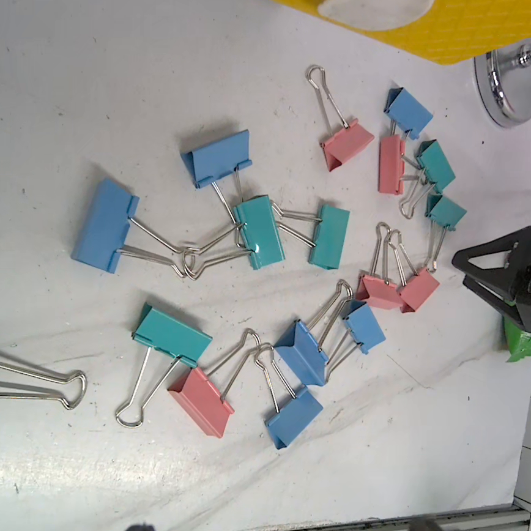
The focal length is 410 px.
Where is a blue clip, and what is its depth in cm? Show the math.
Location: (407, 113)
Opposite edges: (387, 94), (424, 129)
Apparent size = sqrt((424 - 387)**2 + (129 - 94)**2) = 51 px
True size ~ 5.1 cm
Distance = focal length * true size / apparent size = 410 * 5.1 / 51 = 41.0 cm
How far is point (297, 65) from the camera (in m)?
0.349
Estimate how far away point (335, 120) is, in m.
0.379
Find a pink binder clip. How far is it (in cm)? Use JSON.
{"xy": [350, 139], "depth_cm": 38.0}
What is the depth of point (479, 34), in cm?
18.9
